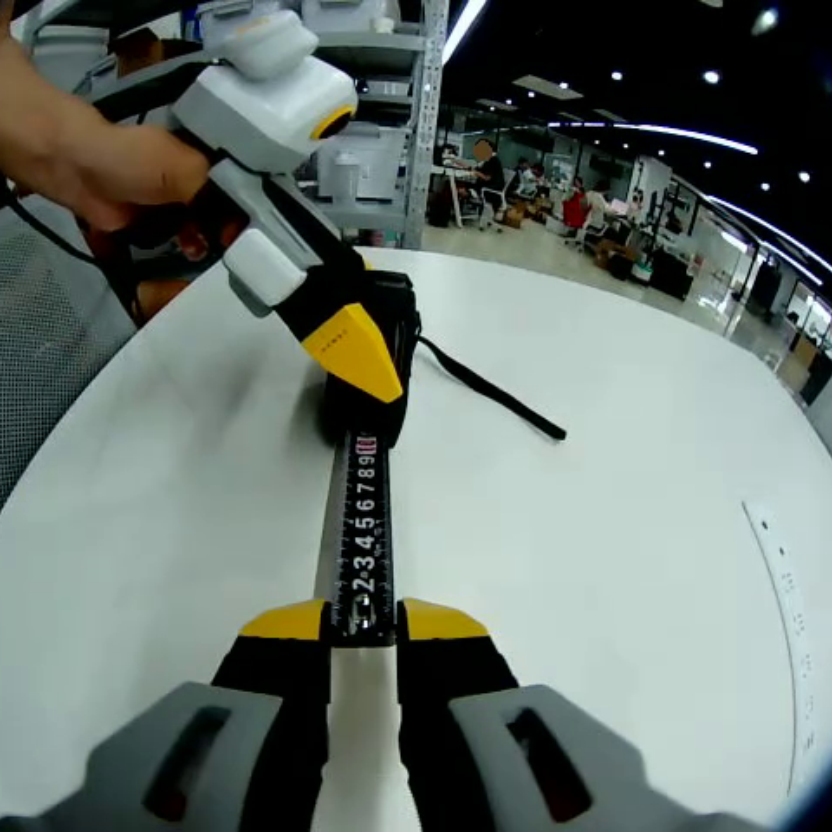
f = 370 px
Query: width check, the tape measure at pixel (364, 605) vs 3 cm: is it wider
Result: nope
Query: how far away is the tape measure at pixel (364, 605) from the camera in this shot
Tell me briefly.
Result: The tape measure at pixel (364, 605) lies at roughly 4.5 in from the camera.
